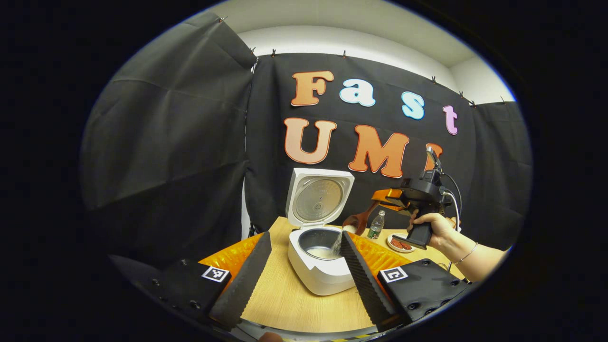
Depth reading at pixel (x=397, y=92) (inches)? about 27.6in
Tell me the distance between the camera and pixel (x=375, y=259). Measure in inches. about 3.4in
How far from the camera would you say pixel (x=411, y=187) is (inches)? about 8.3in
Along the viewing direction, how far away is pixel (x=402, y=160) (inches)? about 30.5in
When you look at this picture and think about how far things are from the camera, which would you say is nearer, pixel (x=261, y=278) or pixel (x=281, y=125)? pixel (x=261, y=278)
Estimate how far from the lens pixel (x=329, y=166) is. Measure in inches. about 33.7in
